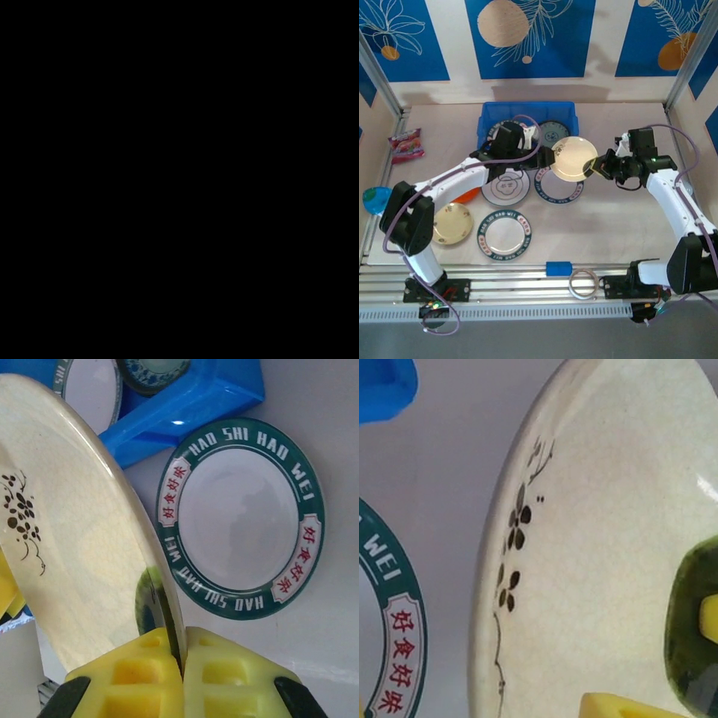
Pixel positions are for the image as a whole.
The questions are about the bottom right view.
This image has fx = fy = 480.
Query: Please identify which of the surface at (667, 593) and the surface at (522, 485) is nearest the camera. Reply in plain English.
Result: Between the surface at (667, 593) and the surface at (522, 485), the one closer to the camera is the surface at (522, 485).
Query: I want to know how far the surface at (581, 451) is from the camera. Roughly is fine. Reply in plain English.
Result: Relative to the camera, the surface at (581, 451) sits at a depth of 13 cm.
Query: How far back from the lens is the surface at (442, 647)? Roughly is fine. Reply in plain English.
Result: The camera is separated from the surface at (442, 647) by 31 cm.
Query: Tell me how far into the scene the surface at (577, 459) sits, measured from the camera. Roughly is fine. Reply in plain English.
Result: The surface at (577, 459) is at a depth of 13 cm.
